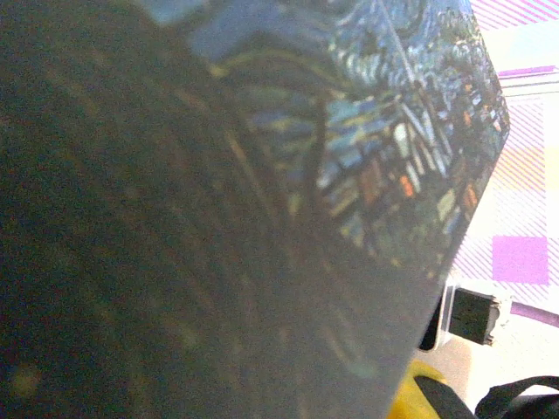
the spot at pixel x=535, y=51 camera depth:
0.589 metres.
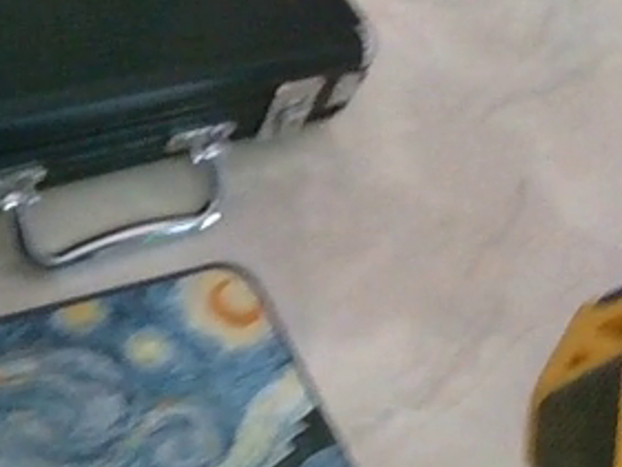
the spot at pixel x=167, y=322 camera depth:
0.301 metres.
